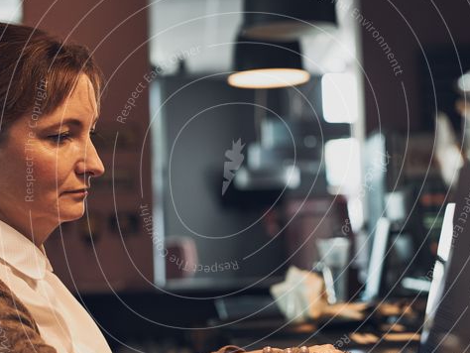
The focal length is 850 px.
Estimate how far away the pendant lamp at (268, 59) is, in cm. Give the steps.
Edge pixels: (231, 68), (309, 76)
Physical size ≈ 32.5 cm
Size in pixels = √((309 − 231)² + (76 − 68)²) = 78 px
Distance from the camera = focal length × physical size / size in pixels = 850 × 32.5 / 78 = 354.2 cm
